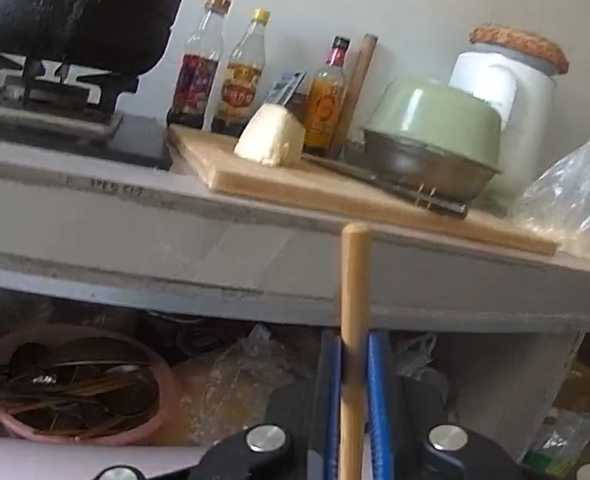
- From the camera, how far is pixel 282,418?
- ~90mm
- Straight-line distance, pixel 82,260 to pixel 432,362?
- ~639mm
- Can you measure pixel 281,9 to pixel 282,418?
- ~890mm
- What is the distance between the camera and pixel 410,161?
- ~608mm
